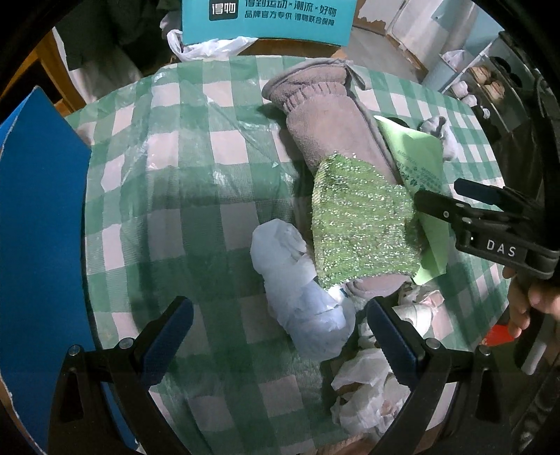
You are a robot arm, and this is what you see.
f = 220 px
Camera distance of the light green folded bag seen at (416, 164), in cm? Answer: Its depth is about 15.5 centimeters.
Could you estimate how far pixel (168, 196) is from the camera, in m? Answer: Its depth is about 0.140 meters.
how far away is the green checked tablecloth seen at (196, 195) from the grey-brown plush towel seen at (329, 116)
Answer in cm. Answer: Somewhere around 11.4 centimeters.
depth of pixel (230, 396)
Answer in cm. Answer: The depth is 12.1 centimeters.
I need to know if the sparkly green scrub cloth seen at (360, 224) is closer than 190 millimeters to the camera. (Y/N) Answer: Y
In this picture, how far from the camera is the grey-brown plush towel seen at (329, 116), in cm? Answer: The depth is 13.5 centimeters.
